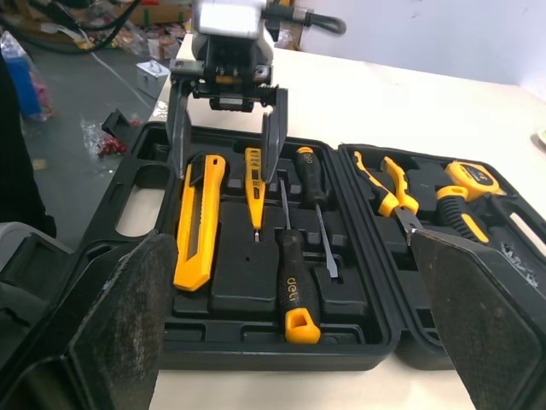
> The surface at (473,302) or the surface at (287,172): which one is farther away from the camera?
The surface at (287,172)
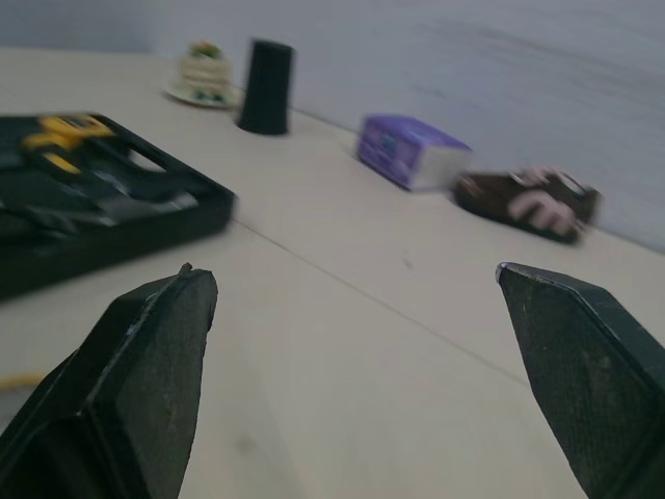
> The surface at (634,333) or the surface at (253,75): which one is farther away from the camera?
The surface at (253,75)
